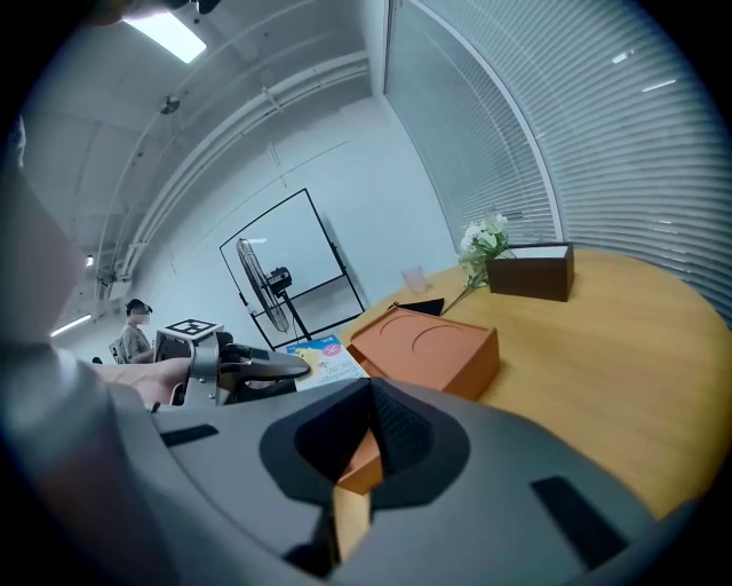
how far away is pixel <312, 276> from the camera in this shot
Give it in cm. 162 centimeters
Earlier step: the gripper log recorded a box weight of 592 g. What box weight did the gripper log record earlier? 592 g
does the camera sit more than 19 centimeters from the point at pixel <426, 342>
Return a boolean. true
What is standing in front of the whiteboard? A black fan on a stand is in front of the whiteboard.
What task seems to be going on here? Someone seems to be using hand-held grippers to handle an orange-brown box on a table.
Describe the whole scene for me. A wooden table with a curved edge holds an orange-brown box, a dark brown box, white flowers and a few smaller items, with grippers in the foreground. Behind it are windows with closed blinds, a whiteboard and a fan. A person wearing a dark cap is in the background on the left.
